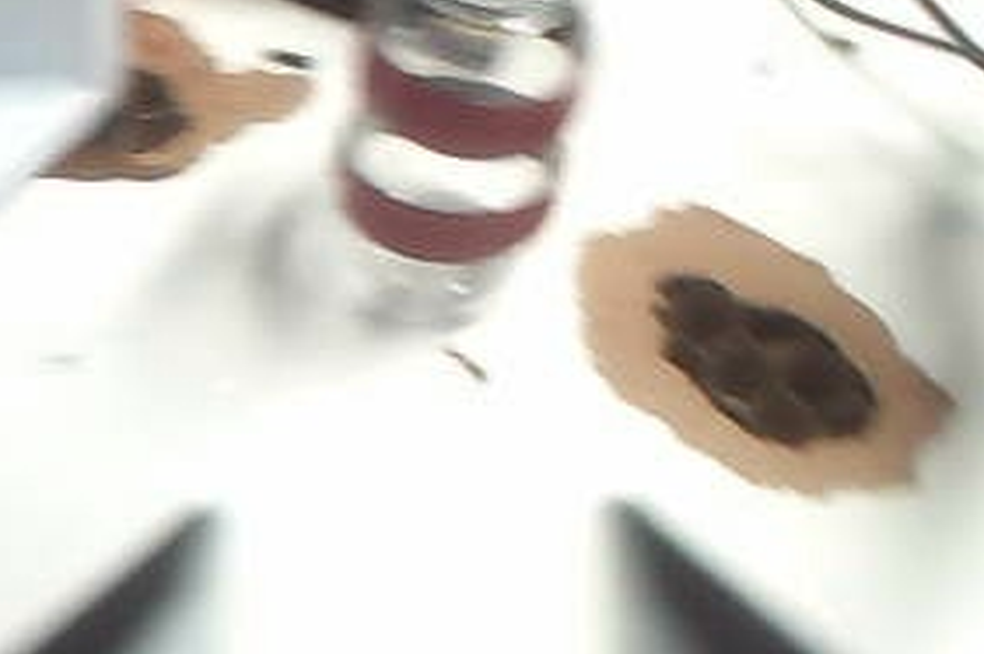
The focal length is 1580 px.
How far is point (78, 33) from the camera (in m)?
0.483
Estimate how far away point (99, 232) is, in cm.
48.1
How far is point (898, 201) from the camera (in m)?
0.516
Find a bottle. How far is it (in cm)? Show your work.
Location: (470, 33)
Edge pixels: (363, 82), (567, 115)
Apparent span = sqrt((567 - 363)**2 + (115 - 82)**2) = 207 px
True span ~ 5.4 cm
Distance from the camera = focal length * true span / apparent span = 1580 * 5.4 / 207 = 41.2 cm
